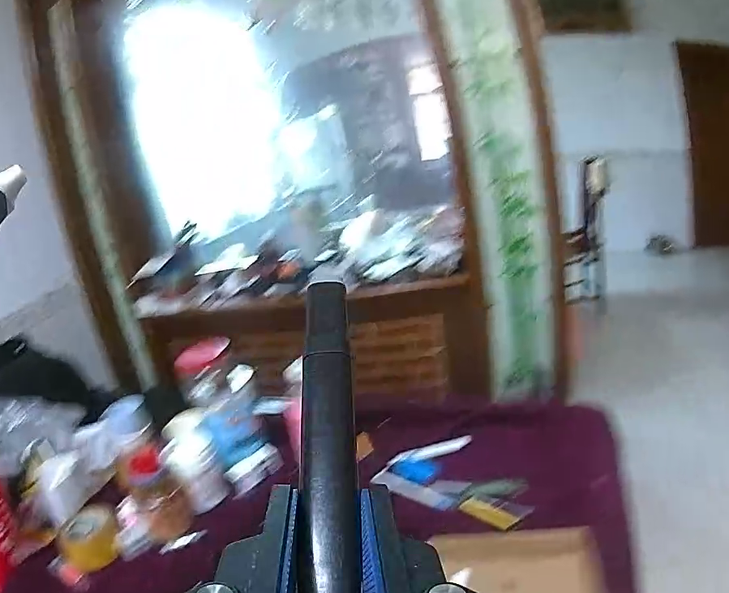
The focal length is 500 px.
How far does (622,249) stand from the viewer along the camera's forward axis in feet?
14.61

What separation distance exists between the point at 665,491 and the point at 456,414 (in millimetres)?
1218

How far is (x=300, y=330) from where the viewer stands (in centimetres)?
155.1

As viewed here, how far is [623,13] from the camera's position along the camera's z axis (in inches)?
146.54

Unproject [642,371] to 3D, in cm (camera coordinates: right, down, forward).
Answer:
(148.3, 33.8, 233.2)

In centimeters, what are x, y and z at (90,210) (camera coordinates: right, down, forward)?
(-107.0, -37.8, 175.3)

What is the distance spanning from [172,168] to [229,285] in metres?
0.51

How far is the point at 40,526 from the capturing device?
101.8cm

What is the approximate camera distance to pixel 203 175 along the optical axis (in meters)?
1.72

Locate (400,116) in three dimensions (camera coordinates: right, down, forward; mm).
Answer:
(114, -548, 1445)

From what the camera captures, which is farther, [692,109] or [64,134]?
[692,109]

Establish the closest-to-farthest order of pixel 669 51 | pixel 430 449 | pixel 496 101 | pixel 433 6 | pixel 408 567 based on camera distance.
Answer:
1. pixel 408 567
2. pixel 430 449
3. pixel 433 6
4. pixel 496 101
5. pixel 669 51

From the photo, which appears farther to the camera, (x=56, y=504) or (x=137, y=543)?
(x=56, y=504)

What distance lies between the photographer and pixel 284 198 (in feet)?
5.47

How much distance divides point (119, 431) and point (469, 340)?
41.52 inches

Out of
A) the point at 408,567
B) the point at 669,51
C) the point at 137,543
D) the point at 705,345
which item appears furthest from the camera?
the point at 669,51

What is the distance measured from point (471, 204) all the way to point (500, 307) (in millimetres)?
380

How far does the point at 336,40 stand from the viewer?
1.41 meters

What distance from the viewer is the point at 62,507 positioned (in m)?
1.02

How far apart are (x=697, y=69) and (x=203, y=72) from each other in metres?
4.60

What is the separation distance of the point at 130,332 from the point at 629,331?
2.76m

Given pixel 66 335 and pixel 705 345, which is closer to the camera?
pixel 66 335

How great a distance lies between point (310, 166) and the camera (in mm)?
1600
